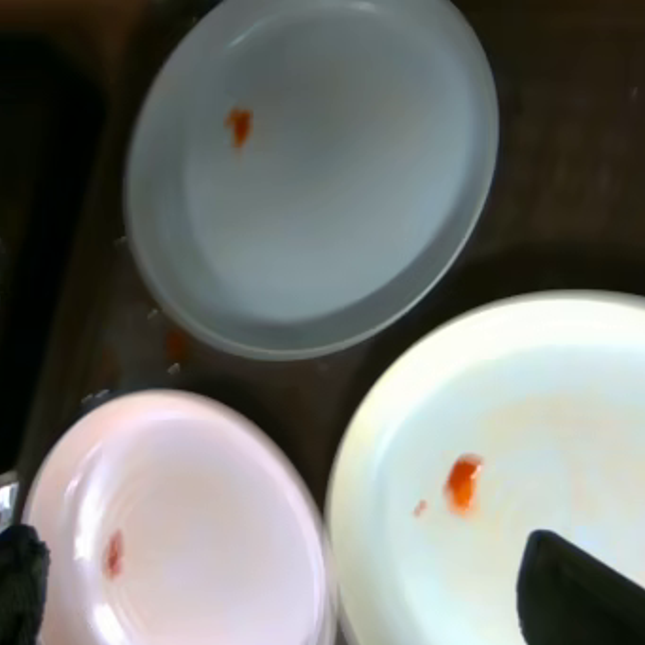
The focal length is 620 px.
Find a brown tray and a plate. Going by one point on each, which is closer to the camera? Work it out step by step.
Brown tray: pixel (630, 72), depth ≈ 25.3 cm
Plate: pixel (314, 135), depth ≈ 31.0 cm
Depths: 25.3 < 31.0
Closer to the camera: brown tray
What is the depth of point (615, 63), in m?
0.255
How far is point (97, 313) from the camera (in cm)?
36.4
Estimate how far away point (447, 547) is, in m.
0.264
